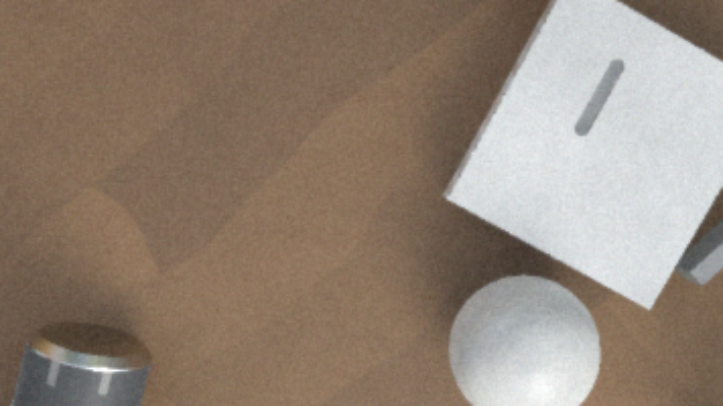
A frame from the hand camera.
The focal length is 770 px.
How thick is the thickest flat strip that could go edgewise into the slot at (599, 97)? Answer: 0.3 inches.
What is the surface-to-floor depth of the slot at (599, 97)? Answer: 0.2 inches.
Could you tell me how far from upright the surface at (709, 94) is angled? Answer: 90°.
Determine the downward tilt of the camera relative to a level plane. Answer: 86°.
